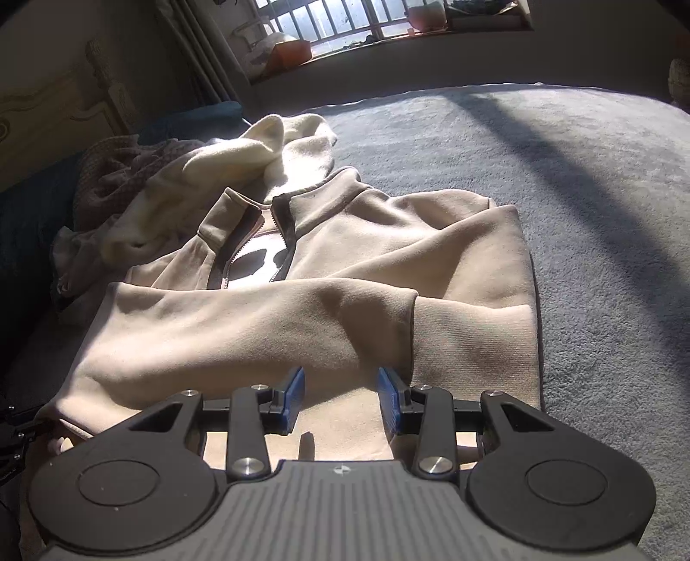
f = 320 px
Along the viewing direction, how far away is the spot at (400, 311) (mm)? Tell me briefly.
171 millimeters from the camera.
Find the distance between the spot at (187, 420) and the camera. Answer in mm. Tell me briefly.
Approximately 68 millimeters.
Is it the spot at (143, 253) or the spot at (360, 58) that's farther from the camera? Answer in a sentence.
The spot at (360, 58) is farther.
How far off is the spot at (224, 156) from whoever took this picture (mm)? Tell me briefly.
Estimated at 428 millimeters.
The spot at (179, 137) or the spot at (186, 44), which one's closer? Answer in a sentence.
Pretty sure it's the spot at (179, 137).
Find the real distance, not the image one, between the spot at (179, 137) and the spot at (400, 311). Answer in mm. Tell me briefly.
About 873 millimeters.
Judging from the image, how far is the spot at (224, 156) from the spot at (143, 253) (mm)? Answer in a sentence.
I'd say 190 millimeters.
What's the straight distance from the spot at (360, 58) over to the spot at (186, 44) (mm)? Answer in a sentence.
That's roughly 865 millimeters.
